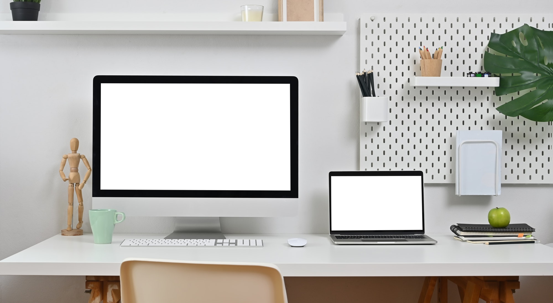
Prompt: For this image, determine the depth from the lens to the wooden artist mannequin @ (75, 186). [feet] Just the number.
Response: 6.3

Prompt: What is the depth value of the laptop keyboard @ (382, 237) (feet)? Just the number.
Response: 6.0

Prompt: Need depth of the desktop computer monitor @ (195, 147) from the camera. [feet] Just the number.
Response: 5.9

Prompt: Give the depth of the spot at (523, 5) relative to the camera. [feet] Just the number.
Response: 6.6

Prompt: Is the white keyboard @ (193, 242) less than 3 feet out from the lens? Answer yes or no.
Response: no

